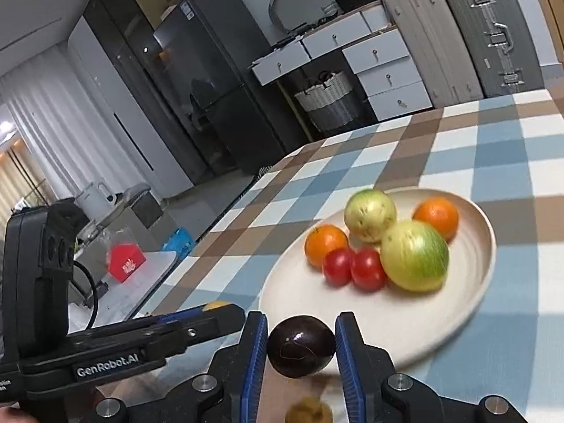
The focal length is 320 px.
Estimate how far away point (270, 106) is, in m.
2.101
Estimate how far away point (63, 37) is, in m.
2.317
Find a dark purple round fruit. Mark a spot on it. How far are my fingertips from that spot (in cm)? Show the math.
Where the fingertips would meet: pixel (302, 333), depth: about 12.9 cm
Dark purple round fruit: pixel (299, 345), depth: about 12.2 cm
Forward = object depth - fingertip depth = 12.2 - 12.9 = -0.7 cm
Right of the fingertips: about -0.1 cm
Down from the fingertips: about 0.3 cm
Straight-line distance = sqrt(forward^2 + right^2 + down^2) = sqrt((-0.7)^2 + (-0.1)^2 + 0.3^2) = 0.8 cm
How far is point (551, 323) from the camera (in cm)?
15.0
